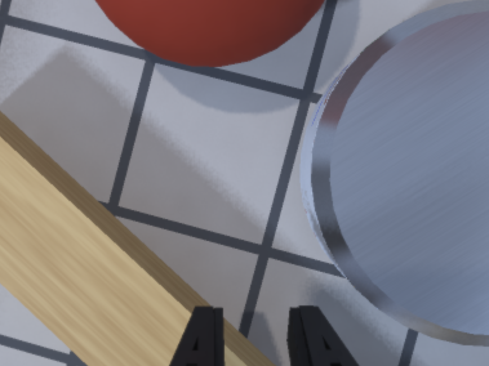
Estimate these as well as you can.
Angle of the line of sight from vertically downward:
2 deg
